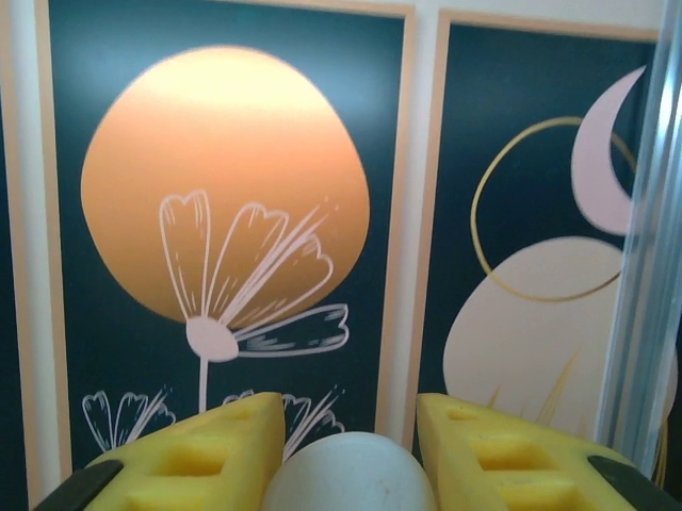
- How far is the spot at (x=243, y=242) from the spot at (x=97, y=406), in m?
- 0.221m
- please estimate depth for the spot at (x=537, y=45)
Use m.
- 0.398m
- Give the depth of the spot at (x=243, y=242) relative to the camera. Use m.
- 0.403m
